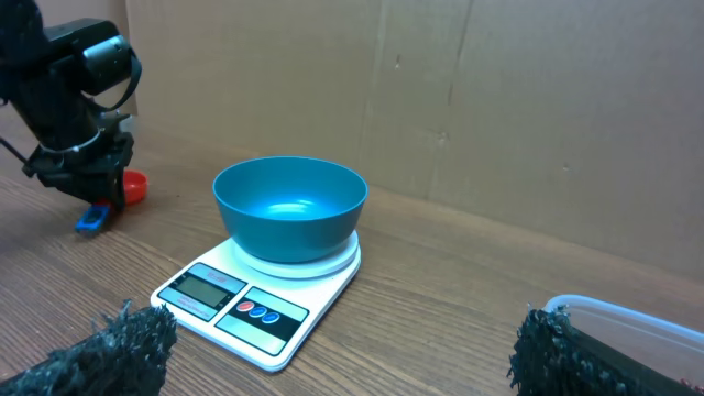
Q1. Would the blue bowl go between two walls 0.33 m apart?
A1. Yep

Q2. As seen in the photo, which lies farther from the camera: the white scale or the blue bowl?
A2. blue bowl

